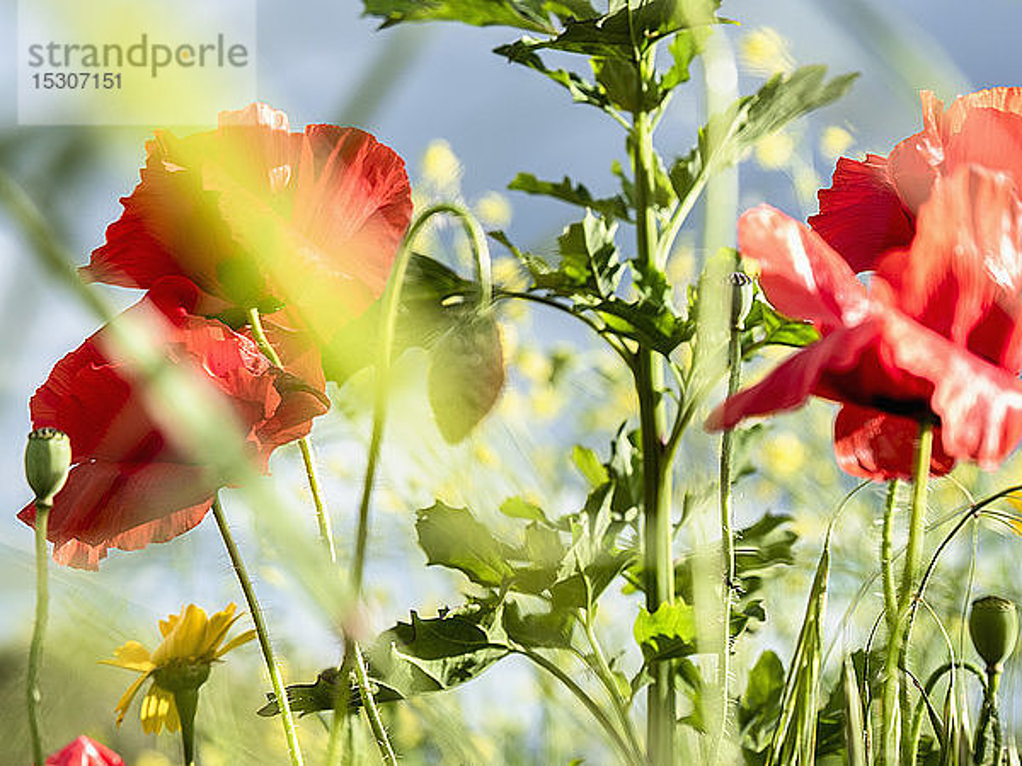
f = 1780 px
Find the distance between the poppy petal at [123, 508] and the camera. 38 centimetres
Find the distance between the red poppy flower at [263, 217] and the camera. 38 centimetres
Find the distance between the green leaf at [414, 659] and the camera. 46 centimetres
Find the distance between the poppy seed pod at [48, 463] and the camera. 32 centimetres
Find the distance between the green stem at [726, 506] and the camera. 36 centimetres
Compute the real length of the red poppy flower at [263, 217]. 7 centimetres
